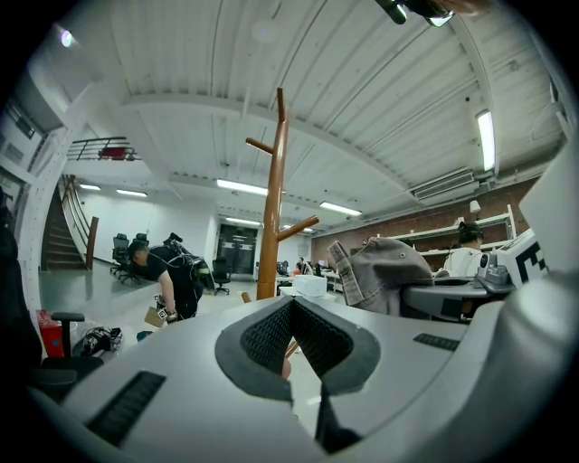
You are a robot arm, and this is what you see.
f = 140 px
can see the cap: Yes.
